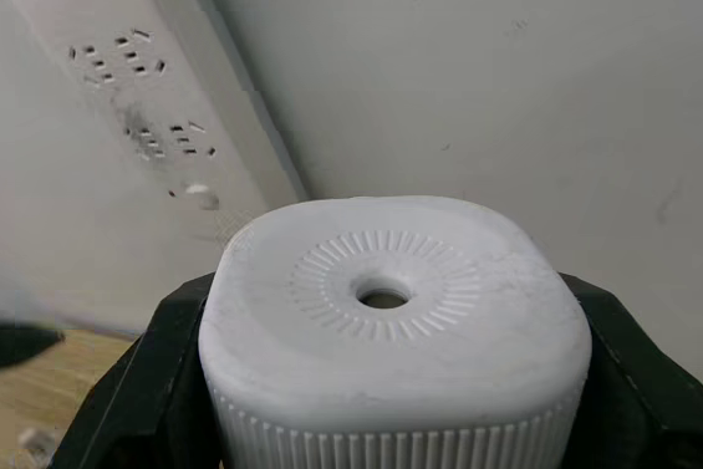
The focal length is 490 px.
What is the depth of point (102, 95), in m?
0.244
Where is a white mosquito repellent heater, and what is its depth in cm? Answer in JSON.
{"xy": [396, 345], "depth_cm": 6.2}
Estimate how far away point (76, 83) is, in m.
0.249
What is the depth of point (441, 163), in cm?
23.9
